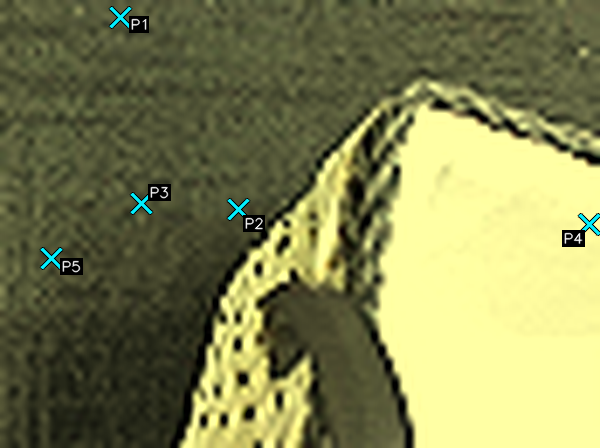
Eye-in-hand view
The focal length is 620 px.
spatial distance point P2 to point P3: 54 mm
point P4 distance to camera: 216 mm
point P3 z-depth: 331 mm
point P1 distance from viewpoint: 373 mm
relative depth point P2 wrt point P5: 49 mm
